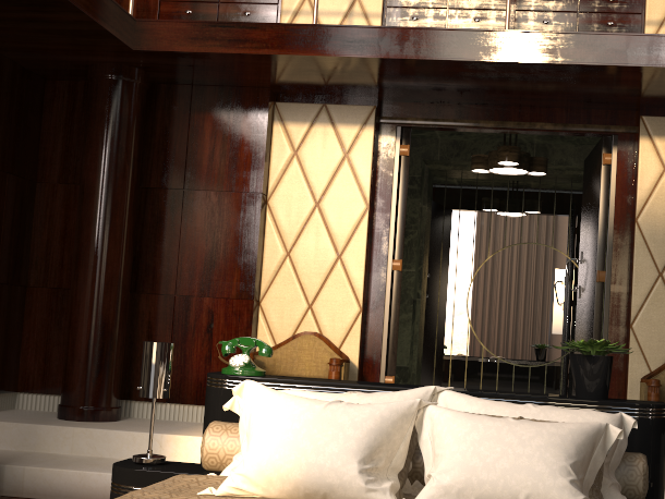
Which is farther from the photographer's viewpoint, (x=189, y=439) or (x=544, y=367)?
(x=544, y=367)

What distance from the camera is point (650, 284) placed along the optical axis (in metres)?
5.18

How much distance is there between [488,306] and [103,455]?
10.9 feet

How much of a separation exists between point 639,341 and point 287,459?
10.6 ft

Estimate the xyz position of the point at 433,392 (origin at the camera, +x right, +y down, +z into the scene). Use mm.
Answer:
(316, 450, 3007)

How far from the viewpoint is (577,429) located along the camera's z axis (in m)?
2.45

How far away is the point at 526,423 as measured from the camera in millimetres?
2463

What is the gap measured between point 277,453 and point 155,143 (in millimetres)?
3527

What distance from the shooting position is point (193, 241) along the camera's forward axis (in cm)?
560

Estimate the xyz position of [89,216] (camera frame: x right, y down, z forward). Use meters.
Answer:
(-1.29, -0.18, 5.33)

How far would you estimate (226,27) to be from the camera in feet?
16.4

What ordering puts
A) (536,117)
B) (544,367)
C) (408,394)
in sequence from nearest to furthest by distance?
(408,394)
(536,117)
(544,367)

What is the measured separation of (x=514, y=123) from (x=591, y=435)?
10.9 ft

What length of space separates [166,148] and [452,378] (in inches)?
113

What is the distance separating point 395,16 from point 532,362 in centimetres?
287

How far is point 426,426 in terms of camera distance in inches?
102

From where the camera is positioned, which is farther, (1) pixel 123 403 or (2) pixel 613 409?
(1) pixel 123 403

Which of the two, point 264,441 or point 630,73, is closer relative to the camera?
point 264,441

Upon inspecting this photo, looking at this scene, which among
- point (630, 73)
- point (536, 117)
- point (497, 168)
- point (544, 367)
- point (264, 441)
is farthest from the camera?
point (544, 367)

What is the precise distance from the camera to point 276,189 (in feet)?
18.5

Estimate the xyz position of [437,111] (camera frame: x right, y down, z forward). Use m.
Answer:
(0.62, -0.81, 5.64)

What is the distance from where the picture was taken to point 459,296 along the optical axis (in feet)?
23.9

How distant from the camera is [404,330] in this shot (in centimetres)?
701
